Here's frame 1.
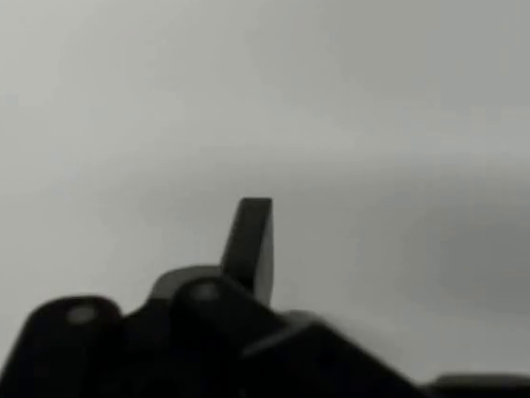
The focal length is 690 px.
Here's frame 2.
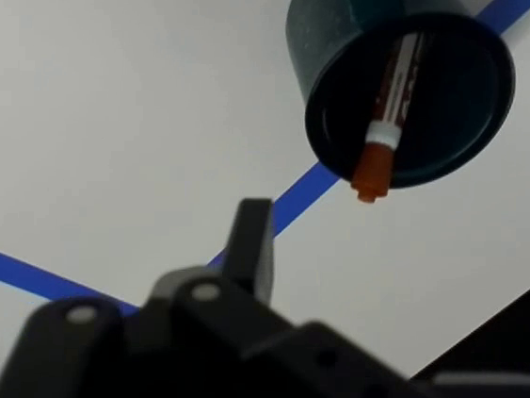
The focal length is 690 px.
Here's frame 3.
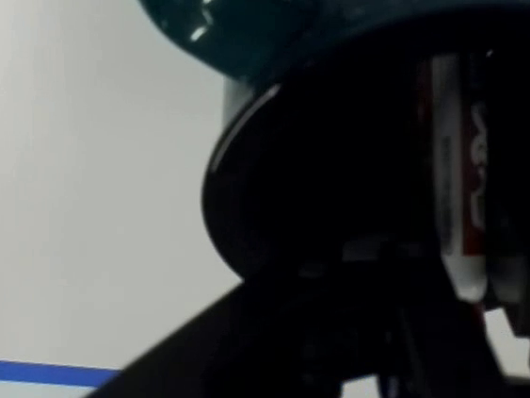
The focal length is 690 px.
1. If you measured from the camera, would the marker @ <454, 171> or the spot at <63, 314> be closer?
The marker @ <454, 171>.
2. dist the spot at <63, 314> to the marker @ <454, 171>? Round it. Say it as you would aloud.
Ten inches.
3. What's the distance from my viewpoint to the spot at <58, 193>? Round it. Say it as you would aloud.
Eleven inches.
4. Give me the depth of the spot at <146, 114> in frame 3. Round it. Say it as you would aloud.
Ten inches.
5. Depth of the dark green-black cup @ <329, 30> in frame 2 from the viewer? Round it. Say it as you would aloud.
Twelve inches.
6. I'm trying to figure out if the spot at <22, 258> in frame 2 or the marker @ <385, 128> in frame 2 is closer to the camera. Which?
The marker @ <385, 128> in frame 2.
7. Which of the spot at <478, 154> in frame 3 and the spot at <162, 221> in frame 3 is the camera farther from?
The spot at <162, 221> in frame 3.
